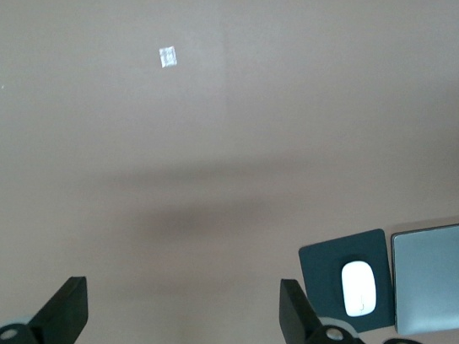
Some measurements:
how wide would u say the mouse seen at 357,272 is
2.3in or so.
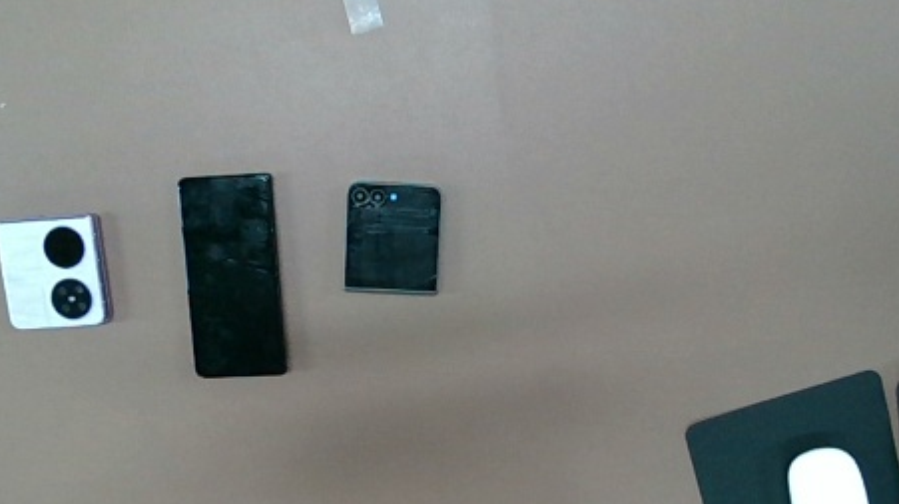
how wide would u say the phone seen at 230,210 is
2.7in or so.
